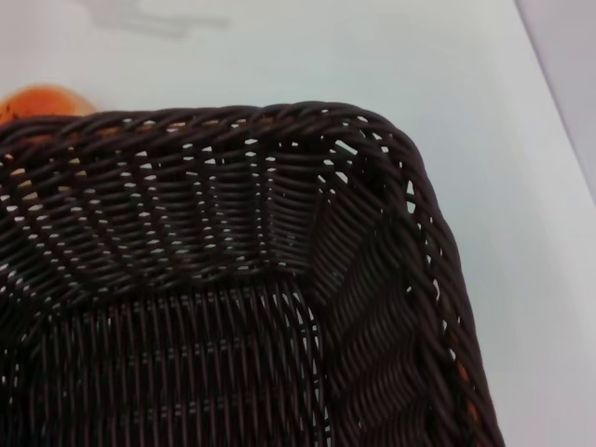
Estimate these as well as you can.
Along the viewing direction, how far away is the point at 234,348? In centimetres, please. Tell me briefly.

Close to 30.0cm.

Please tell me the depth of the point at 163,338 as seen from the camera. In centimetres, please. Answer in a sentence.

It's about 29.9cm away.

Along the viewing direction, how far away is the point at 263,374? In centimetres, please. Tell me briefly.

Close to 29.6cm.

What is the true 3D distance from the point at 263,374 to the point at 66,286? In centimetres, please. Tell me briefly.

~11.3cm

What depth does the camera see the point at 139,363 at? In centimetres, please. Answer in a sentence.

It's about 29.2cm away.

